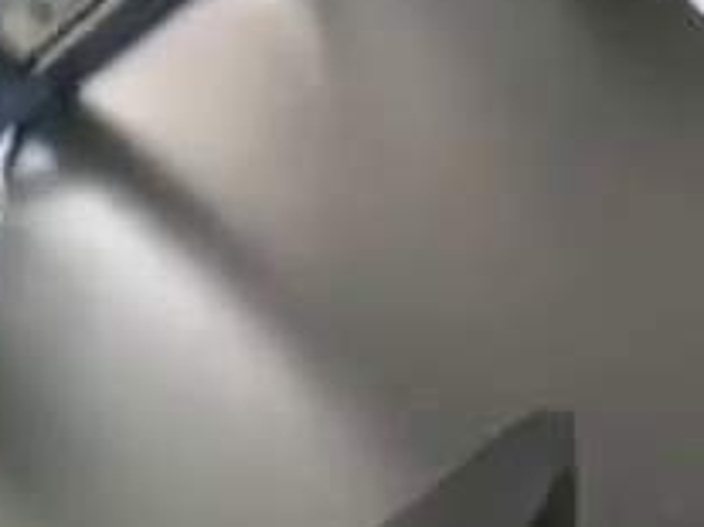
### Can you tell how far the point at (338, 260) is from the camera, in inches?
14.6 in.

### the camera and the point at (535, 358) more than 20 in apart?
Nope.

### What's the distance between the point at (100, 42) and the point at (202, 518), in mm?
469 mm.

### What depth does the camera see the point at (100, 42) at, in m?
0.738 m.

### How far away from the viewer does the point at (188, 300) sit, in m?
0.426 m.

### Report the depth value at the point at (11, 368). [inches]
19.8 in.

